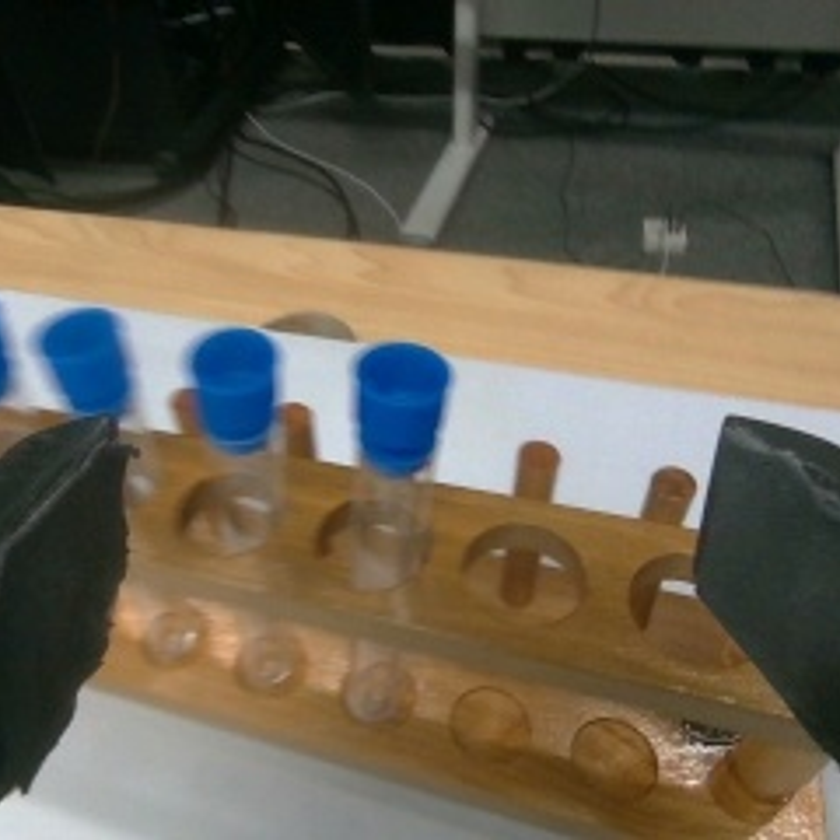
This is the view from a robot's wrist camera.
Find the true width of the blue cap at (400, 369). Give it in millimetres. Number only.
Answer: 13
